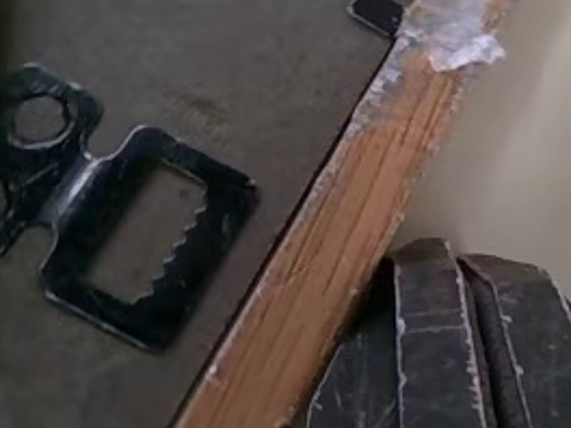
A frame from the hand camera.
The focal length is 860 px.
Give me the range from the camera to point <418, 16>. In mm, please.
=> Looks like 99 mm.
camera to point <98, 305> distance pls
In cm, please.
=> It's 8.8 cm away.
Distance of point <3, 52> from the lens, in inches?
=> 3.9 in or so.
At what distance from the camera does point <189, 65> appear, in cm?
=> Estimated at 10.0 cm.
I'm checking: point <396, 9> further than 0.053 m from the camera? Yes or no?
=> Yes.
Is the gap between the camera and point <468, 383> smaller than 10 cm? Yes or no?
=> Yes.
